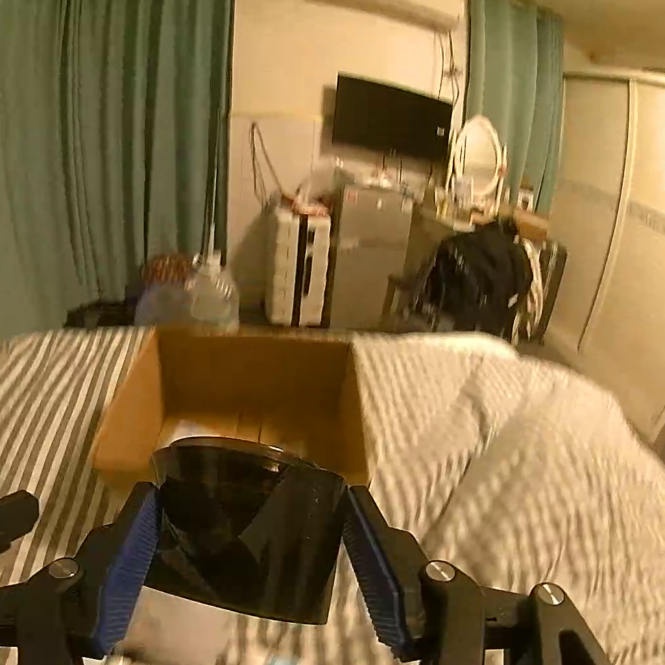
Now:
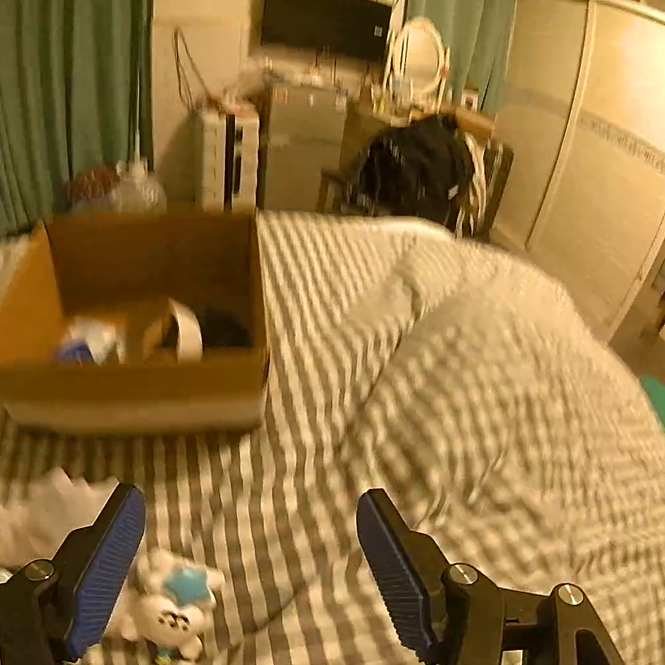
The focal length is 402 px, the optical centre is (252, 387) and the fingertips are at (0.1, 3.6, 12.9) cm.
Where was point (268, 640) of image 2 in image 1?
out of view
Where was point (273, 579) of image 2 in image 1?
out of view
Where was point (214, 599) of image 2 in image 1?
out of view
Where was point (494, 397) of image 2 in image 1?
[549, 517]
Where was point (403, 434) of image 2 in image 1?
[471, 553]
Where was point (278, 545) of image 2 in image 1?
[360, 644]
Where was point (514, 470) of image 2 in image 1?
[562, 581]
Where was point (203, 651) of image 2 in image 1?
out of view
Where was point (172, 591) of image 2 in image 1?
out of view
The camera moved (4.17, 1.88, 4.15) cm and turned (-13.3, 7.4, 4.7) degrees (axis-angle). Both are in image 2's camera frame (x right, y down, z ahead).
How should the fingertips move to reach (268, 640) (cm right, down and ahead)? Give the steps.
Same point in image 1: out of view, so can't triangulate
Depth ≈ 18.8 cm
Right of the camera ≈ 0.9 cm
Down from the camera ≈ 13.8 cm
From the fingertips = (right, down, depth) - fingertips = (0.9, 13.8, 18.8) - (0.1, 3.6, 12.9) = (0.8, 10.2, 5.9) cm
Is that point where the fingertips would close? no
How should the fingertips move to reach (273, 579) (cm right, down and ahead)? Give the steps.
Same point in image 1: out of view, so can't triangulate
Depth ≈ 23.9 cm
Right of the camera ≈ 1.4 cm
Down from the camera ≈ 12.4 cm
From the fingertips = (right, down, depth) - fingertips = (1.4, 12.4, 23.9) - (0.1, 3.6, 12.9) = (1.3, 8.8, 11.0) cm
Is that point where the fingertips would close? no
